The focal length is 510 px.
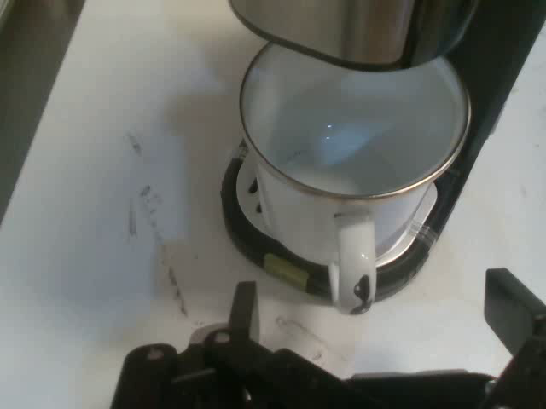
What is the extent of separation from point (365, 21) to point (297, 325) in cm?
16.5

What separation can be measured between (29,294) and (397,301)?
7.32 inches

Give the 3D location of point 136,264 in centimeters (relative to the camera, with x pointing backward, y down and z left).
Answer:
(-27.0, 3.2, 7.2)

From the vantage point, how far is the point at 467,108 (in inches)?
7.52

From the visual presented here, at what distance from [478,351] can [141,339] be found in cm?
16.2

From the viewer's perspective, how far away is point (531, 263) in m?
0.270

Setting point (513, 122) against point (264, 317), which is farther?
point (513, 122)

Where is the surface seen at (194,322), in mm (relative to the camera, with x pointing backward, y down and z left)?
(-255, 59, 39)

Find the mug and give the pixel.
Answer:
(341, 170)

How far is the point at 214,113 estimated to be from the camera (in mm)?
318

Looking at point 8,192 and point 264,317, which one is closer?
point 264,317

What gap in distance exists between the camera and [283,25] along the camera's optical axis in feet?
0.461

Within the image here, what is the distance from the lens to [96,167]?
0.300m

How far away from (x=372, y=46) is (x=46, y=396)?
0.212 metres

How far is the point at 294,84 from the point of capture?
0.209m

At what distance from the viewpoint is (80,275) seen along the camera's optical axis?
0.268 meters

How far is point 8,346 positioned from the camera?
9.88 inches

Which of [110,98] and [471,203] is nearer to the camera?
[471,203]
